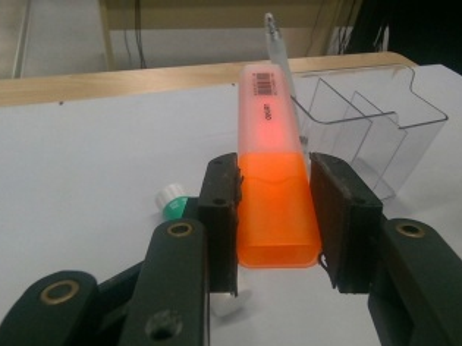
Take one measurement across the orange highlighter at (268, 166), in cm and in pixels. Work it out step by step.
True size ≈ 2.0 cm
Edge pixels: (239, 166), (304, 166)
Size in the image = 304 − 239 = 65 px
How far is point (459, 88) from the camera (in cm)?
49.6
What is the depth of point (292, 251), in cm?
8.0
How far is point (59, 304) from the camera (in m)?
0.054
